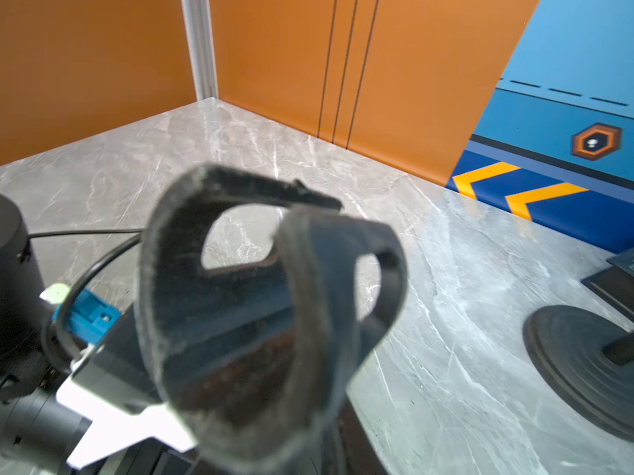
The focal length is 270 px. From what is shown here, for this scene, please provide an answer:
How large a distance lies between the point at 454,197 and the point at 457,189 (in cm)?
6.0

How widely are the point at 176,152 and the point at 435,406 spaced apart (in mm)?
495

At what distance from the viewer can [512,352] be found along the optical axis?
11.06 inches

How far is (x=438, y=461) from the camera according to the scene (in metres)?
0.209

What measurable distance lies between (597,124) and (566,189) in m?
0.086

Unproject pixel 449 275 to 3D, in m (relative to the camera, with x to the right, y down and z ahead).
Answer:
(0.157, 0.042, 0.340)

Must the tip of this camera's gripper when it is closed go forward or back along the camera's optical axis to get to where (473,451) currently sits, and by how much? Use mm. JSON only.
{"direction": "forward", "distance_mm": 122}

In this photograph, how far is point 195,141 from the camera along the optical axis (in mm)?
489

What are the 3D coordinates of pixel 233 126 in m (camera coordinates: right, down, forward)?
(-0.180, -0.221, 0.550)

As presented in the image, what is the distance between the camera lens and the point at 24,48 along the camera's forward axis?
1.211ft

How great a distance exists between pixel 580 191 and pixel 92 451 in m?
0.591

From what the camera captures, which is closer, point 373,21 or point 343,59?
point 373,21

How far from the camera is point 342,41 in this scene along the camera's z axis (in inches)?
18.65

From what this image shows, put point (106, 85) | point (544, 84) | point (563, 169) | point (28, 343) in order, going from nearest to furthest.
point (28, 343) < point (544, 84) < point (563, 169) < point (106, 85)

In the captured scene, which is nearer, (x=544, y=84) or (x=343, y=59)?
(x=544, y=84)

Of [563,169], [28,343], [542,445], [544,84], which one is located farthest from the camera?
[563,169]

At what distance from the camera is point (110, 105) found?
1.654 ft

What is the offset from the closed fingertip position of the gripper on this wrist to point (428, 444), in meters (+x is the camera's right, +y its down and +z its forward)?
(0.093, 0.097, 0.120)

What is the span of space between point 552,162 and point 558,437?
0.347 metres

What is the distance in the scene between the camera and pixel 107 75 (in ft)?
1.573

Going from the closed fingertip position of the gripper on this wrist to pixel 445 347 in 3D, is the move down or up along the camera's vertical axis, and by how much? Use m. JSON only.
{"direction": "down", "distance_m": 0.050}

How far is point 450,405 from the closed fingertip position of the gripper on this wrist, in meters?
0.202

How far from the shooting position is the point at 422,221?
408 millimetres

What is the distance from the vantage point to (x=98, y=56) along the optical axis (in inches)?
17.96

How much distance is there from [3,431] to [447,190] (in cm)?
54.0

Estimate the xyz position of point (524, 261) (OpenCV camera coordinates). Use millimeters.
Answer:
(265, 28, 377)

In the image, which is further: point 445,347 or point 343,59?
point 343,59
